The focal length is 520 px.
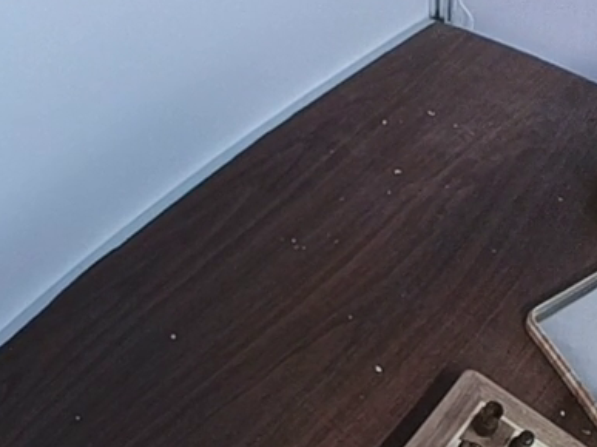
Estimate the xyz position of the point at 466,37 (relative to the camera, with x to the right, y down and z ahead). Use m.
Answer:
(0.248, -0.279, 0.717)

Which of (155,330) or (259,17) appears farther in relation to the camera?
(259,17)

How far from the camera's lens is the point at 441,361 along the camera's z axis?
0.391 metres

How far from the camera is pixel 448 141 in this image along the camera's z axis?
56.3 cm

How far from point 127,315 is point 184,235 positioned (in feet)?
0.337

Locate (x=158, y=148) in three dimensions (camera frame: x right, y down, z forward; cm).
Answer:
(-15.0, -8.2, 54.3)

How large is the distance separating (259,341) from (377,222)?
0.162m

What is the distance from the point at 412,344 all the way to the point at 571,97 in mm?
417

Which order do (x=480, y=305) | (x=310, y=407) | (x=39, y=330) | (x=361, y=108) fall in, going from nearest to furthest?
(x=310, y=407), (x=480, y=305), (x=39, y=330), (x=361, y=108)

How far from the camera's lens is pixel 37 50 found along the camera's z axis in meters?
0.396

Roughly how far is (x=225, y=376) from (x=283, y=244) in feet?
0.468

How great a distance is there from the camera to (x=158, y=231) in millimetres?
526

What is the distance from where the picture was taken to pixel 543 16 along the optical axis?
0.686 m

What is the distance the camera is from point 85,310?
469 mm

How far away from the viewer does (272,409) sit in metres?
0.381

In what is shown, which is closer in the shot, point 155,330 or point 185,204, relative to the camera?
point 155,330

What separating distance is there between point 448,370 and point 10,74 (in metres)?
0.437

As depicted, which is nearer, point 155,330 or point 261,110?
point 155,330

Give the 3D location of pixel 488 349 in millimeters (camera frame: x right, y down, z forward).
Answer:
(154, 98, 392)

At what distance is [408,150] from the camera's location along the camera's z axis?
0.559 m

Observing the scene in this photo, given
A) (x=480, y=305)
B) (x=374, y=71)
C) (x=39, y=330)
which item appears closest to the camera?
(x=480, y=305)

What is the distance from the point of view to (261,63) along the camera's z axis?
1.954ft

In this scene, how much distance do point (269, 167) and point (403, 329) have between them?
0.801 feet
